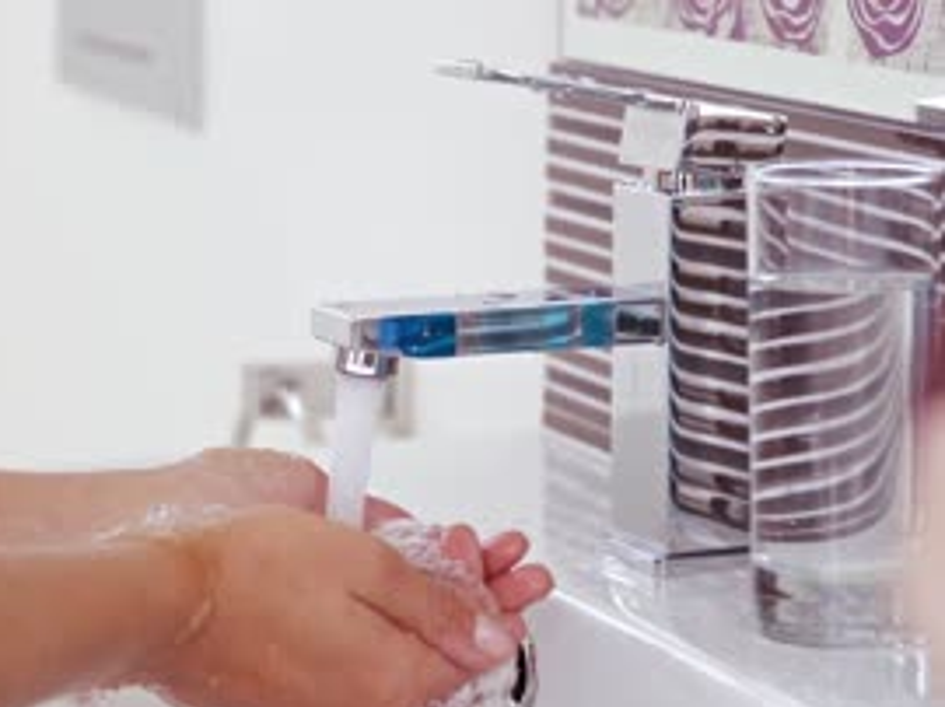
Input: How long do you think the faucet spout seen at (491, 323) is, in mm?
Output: 120 millimetres.
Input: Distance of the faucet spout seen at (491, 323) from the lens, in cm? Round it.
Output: Roughly 166 centimetres.
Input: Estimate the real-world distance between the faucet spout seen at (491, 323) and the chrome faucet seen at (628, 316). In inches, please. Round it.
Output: Approximately 3 inches.
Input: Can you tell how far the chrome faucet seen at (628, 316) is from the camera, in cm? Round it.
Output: The depth is 171 centimetres.
